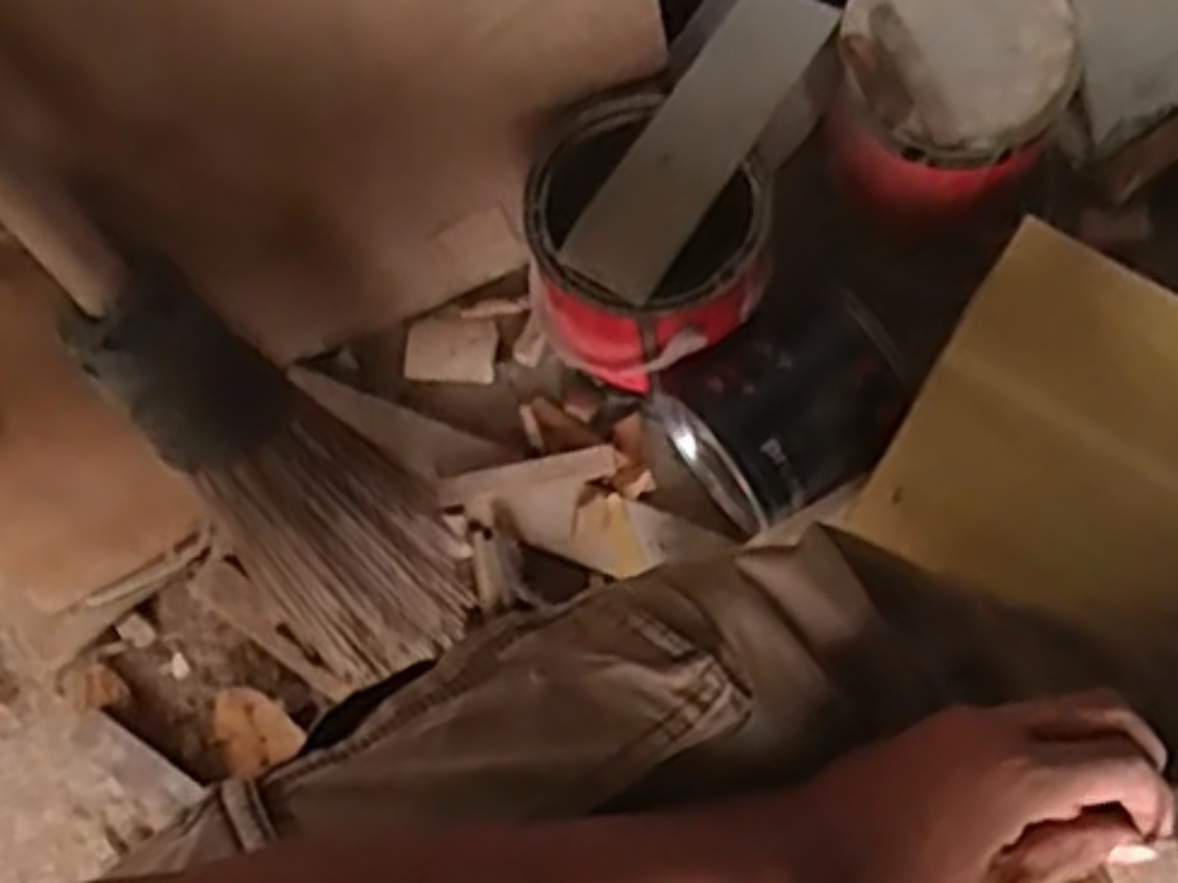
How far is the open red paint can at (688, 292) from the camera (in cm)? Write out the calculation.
Opposite edges: (646, 83), (646, 393)
True size ~ 20.5 cm
Apparent size = 393 - 83 = 310 px
Focal length ~ 1380 px
Distance from the camera = focal length * true size / apparent size = 1380 * 20.5 / 310 = 91.3 cm
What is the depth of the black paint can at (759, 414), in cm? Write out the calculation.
Opposite edges: (682, 474), (898, 350)
True size ~ 16.1 cm
Apparent size = sqrt((898 - 682)**2 + (474 - 350)**2) = 249 px
Distance from the camera = focal length * true size / apparent size = 1380 * 16.1 / 249 = 89.2 cm
